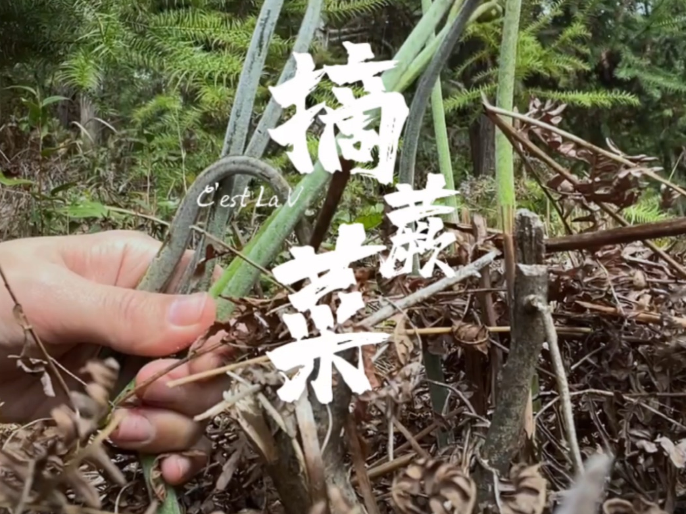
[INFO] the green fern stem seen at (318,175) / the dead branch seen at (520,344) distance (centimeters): 14.4
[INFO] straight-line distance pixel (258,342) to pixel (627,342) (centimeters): 18.3
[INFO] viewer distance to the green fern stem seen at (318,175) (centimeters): 47.8
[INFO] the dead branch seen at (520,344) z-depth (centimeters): 38.7
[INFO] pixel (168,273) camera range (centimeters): 51.3
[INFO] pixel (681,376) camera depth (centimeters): 47.5
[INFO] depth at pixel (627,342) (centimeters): 47.2
